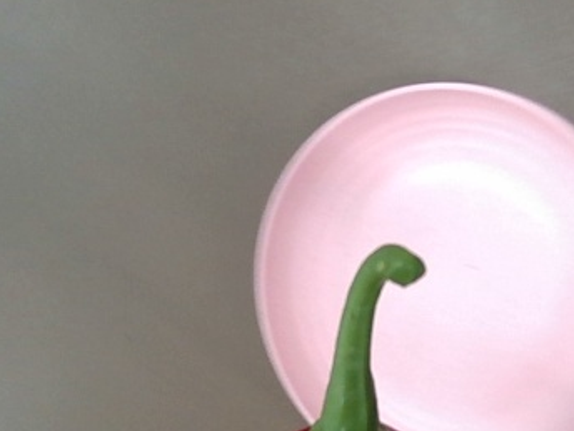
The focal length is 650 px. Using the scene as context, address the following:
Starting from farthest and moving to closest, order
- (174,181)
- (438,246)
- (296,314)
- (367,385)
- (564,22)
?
(174,181), (296,314), (438,246), (564,22), (367,385)

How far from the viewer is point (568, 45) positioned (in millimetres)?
277

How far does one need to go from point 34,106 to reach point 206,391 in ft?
0.74

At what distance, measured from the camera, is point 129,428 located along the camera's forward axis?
1.460ft

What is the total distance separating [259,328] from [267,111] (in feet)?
0.41

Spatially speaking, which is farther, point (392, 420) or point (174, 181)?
point (174, 181)

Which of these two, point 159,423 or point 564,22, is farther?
point 159,423

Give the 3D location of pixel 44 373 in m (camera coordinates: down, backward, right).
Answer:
(0.114, -0.487, -0.171)

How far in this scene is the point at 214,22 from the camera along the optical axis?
382mm

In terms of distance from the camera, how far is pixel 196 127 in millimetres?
394

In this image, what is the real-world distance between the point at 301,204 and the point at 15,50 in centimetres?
25.7

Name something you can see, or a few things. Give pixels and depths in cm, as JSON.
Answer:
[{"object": "pink plate", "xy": [516, 293], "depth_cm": 29.0}]

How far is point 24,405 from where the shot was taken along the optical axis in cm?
50.1

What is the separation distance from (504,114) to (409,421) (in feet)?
0.53

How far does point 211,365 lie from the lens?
0.40 metres

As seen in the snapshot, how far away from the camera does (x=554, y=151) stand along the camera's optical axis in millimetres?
270

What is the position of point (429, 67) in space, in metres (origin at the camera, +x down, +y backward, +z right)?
(-0.072, -0.313, 0.070)

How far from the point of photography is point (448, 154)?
0.30 m
